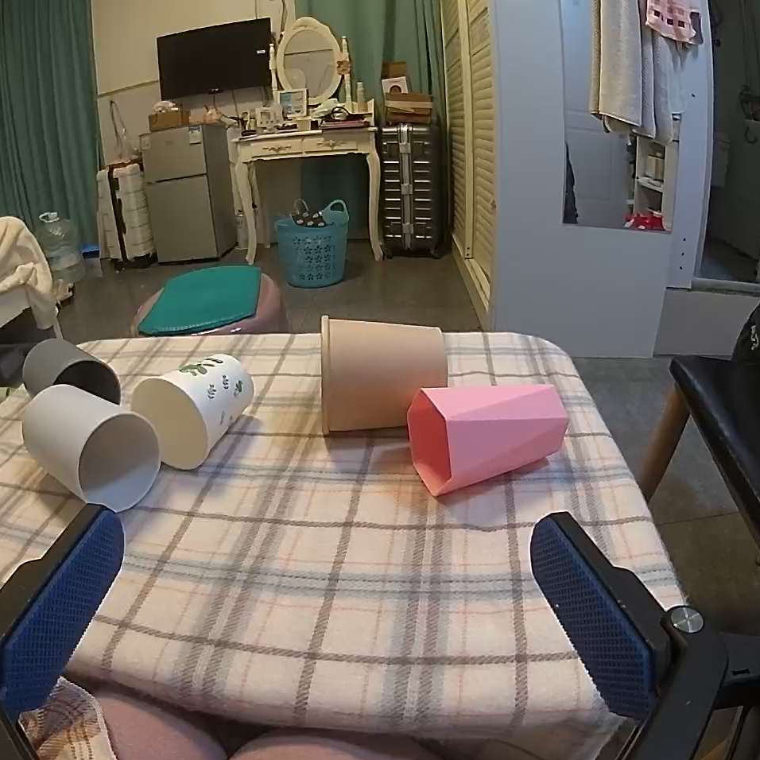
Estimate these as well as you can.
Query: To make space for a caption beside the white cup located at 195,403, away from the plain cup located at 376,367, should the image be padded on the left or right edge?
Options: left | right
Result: left
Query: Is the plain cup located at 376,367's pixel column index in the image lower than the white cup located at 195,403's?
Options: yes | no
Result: no
